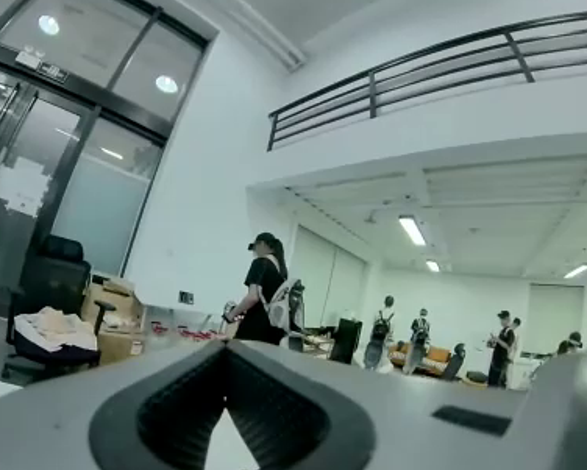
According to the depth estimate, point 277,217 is 3.69 meters from the camera.
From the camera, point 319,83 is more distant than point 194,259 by 0.52 meters.
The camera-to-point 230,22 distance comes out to 2.75 meters.
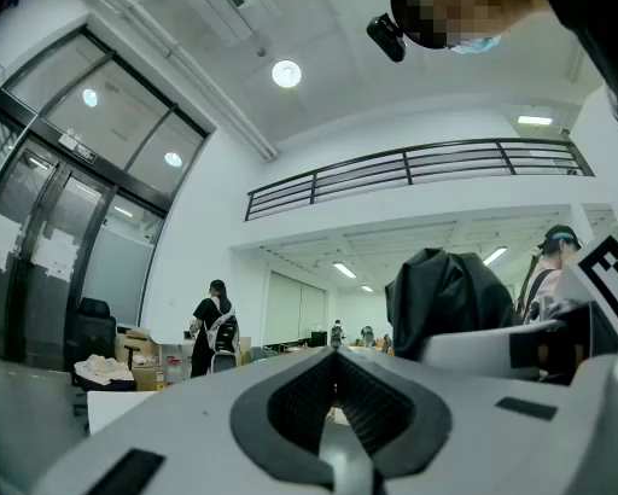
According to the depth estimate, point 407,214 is 1.99 meters from the camera.
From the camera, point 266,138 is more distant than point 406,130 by 1.28 meters.
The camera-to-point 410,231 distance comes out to 2.69 meters.
